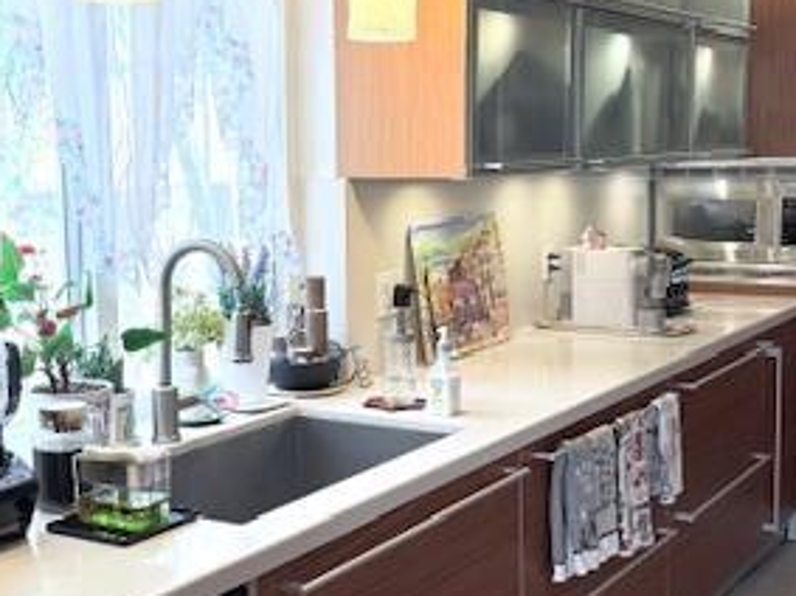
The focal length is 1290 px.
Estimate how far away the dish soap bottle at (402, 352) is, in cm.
311.1
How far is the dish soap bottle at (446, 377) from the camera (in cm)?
266.4
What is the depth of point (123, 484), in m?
1.913
